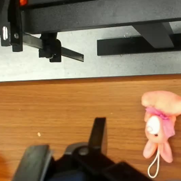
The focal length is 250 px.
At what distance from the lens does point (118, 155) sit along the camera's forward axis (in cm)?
33.9

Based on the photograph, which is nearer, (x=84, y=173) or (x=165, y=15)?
(x=84, y=173)

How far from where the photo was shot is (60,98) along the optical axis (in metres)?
0.375

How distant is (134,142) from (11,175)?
199 millimetres

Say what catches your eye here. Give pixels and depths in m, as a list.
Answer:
- toy [166,102]: 0.302 m

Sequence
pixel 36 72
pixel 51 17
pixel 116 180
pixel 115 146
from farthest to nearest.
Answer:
pixel 36 72 > pixel 51 17 > pixel 115 146 > pixel 116 180

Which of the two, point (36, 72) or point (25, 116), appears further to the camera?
point (36, 72)

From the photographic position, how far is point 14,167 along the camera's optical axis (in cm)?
39.9

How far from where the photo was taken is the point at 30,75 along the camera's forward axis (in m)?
1.377

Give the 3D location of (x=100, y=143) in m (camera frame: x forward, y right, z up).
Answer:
(0.123, 0.005, -0.026)

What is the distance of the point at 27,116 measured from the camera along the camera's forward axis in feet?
1.299

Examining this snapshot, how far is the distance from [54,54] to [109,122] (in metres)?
0.203

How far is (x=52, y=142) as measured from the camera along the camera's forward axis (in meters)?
0.377

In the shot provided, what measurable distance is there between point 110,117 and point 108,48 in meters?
0.847

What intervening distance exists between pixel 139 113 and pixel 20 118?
0.609 ft

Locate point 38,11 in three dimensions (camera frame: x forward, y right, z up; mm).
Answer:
(411, -78, 123)

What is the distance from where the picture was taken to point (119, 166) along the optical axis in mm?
95

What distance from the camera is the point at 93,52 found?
3.996 ft
